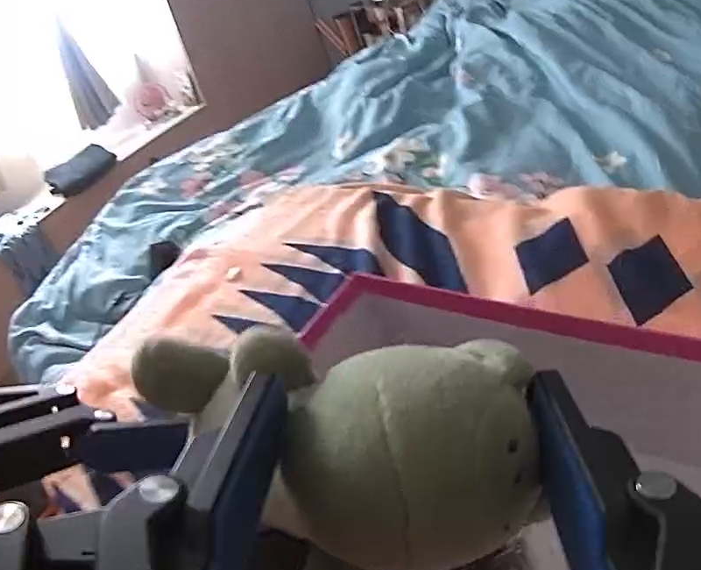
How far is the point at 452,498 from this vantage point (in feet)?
0.303

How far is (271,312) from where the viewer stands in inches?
18.98

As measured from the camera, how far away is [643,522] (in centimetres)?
6.7

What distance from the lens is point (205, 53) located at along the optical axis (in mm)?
2223

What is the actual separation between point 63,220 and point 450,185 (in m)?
1.752

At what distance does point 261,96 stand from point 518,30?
65.56 inches

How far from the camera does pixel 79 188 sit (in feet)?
6.414

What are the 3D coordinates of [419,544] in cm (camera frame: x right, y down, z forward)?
(1.2, 4.9, 9.3)

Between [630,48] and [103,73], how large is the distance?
215.9 centimetres

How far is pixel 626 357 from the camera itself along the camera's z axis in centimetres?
21.3

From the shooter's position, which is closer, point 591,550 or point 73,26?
point 591,550

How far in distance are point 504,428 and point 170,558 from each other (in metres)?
0.064

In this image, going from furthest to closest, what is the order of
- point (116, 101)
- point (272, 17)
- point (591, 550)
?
point (272, 17), point (116, 101), point (591, 550)

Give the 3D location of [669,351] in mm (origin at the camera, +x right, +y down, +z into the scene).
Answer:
(132, 30, 196)

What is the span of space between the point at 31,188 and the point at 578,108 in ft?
7.179

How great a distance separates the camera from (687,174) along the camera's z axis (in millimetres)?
579

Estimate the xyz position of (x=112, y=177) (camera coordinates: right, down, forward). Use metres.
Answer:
(-0.985, -0.423, 2.036)

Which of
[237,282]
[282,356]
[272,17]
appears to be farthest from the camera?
[272,17]

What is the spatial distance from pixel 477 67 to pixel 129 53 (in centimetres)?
183.5

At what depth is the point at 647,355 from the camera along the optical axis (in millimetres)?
205

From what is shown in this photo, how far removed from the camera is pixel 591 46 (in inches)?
37.76

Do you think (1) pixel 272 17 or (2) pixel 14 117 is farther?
(1) pixel 272 17

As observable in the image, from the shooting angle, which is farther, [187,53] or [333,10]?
[333,10]
